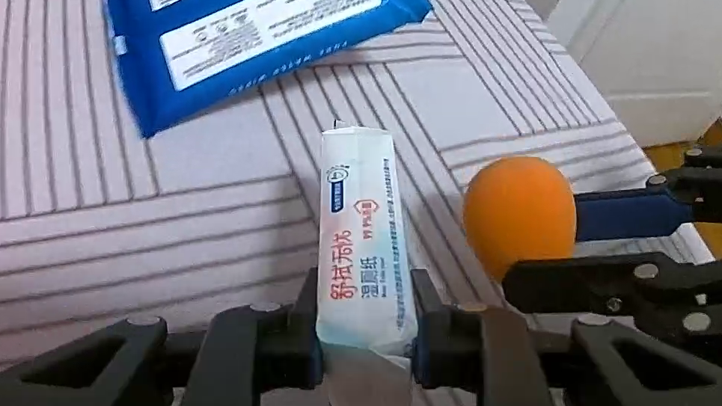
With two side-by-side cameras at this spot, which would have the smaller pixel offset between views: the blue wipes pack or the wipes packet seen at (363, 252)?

The blue wipes pack

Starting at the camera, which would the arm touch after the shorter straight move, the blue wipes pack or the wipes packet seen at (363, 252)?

The wipes packet

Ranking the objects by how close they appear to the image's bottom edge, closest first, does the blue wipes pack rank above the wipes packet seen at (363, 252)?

No

